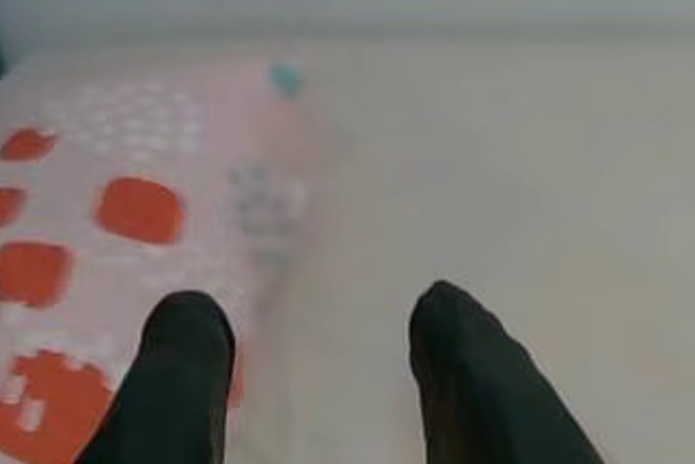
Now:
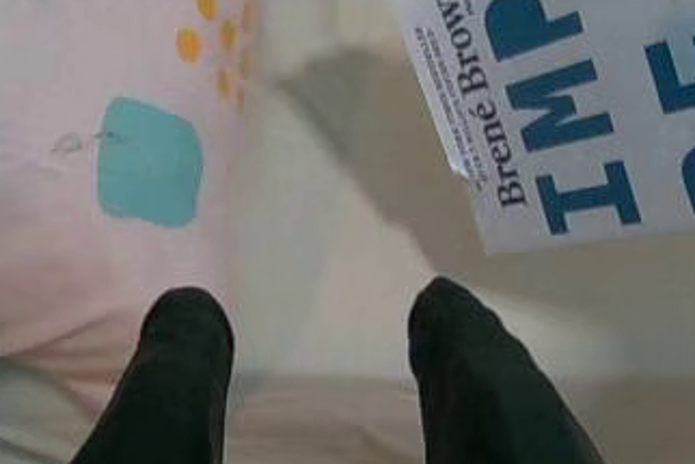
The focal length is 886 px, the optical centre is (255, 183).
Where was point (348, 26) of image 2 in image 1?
out of view
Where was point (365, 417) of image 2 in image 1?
out of view
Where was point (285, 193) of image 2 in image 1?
out of view
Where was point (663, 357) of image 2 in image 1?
out of view
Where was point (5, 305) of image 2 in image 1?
out of view
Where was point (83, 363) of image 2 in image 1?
out of view
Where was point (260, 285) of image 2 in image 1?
out of view
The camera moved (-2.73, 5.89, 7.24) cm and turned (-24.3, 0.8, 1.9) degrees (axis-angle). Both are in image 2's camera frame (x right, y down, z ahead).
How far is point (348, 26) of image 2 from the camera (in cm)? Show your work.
Same point in image 1: out of view, so can't triangulate
Depth ~ 48.6 cm
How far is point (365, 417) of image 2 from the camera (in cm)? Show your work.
Same point in image 1: out of view, so can't triangulate
Depth ~ 41.5 cm
